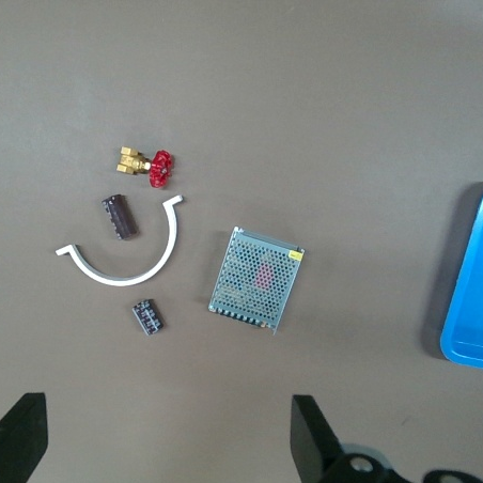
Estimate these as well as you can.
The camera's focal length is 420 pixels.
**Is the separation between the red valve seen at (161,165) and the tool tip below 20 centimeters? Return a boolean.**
False

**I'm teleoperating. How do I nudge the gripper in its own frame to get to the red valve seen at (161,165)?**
3.4 centimeters to the left; 15.6 centimeters up; 40.7 centimeters forward

